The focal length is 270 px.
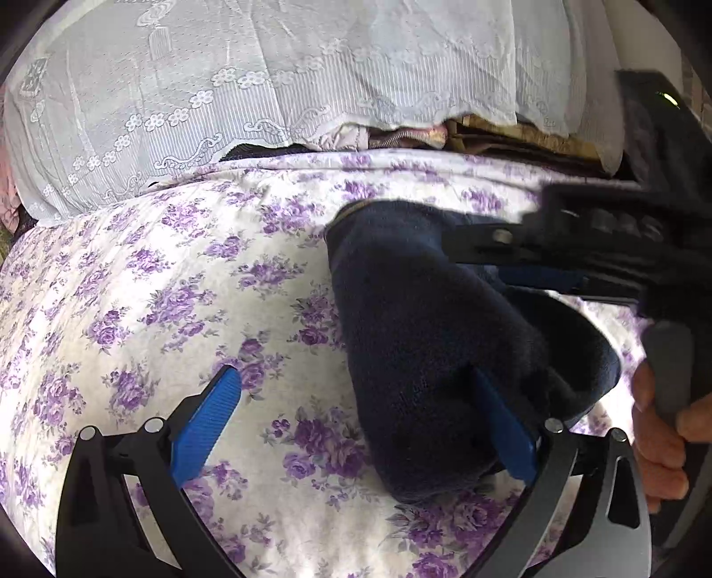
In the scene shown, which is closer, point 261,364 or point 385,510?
point 385,510

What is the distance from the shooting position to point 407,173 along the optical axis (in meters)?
0.34

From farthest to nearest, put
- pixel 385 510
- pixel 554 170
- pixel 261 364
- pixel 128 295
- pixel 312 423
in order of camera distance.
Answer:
pixel 554 170, pixel 128 295, pixel 261 364, pixel 312 423, pixel 385 510

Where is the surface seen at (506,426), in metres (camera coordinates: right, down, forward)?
(0.050, 0.043, 0.073)

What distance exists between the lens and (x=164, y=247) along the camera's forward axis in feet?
0.91

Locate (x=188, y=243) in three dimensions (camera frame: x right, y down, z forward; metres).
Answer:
(-0.200, -0.061, 0.288)

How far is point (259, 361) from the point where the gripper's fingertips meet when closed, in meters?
0.08

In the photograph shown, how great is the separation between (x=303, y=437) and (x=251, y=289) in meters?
0.14

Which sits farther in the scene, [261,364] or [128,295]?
[128,295]

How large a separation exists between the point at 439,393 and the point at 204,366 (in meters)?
0.16

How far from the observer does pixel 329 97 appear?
0.40 metres

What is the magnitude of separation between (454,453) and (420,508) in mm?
44

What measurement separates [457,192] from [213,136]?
46.8cm

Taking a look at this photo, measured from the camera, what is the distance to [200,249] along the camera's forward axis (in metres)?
0.28

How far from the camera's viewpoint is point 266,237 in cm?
29.1

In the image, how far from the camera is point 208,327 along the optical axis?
198mm

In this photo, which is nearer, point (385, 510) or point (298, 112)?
point (385, 510)

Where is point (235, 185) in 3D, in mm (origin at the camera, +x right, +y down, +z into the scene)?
(-178, -165, 366)

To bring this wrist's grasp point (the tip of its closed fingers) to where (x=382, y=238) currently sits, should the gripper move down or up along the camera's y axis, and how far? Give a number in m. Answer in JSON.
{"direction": "up", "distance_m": 0.072}

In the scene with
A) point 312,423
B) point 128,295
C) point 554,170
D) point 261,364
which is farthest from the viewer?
point 554,170

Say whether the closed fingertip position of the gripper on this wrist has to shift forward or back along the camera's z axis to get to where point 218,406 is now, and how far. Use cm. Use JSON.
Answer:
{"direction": "back", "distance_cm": 4.1}

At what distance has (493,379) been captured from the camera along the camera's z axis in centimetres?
9.1

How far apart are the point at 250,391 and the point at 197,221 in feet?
0.87

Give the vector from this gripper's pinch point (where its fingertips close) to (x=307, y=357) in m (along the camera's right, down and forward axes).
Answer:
(-0.030, 0.007, 0.047)

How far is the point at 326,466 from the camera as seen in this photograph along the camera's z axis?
12.0cm

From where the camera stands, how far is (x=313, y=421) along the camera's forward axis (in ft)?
0.46

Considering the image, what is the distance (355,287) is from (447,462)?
0.364 feet
